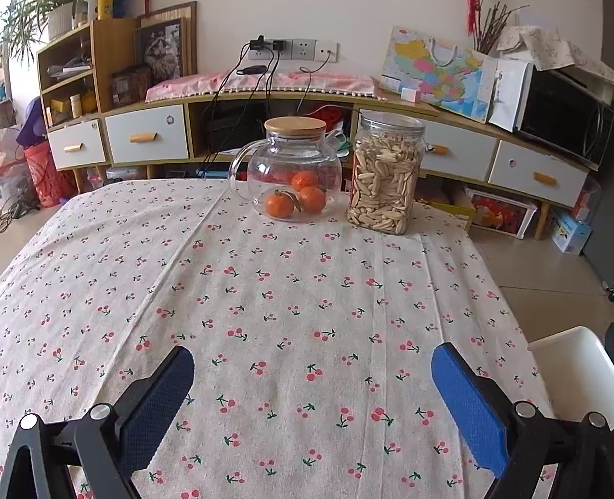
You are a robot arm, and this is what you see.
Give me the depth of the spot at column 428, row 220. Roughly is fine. approx. 430 mm
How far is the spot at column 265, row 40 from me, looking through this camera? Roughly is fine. approx. 934 mm
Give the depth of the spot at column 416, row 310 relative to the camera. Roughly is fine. approx. 289 mm
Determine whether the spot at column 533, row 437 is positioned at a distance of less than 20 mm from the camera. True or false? false
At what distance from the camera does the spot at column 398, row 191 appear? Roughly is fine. approx. 369 mm
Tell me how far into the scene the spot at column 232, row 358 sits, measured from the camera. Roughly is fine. approx. 240 mm
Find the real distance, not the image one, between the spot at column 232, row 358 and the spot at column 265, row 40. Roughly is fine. approx. 1146 mm
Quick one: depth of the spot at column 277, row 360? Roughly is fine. approx. 241 mm
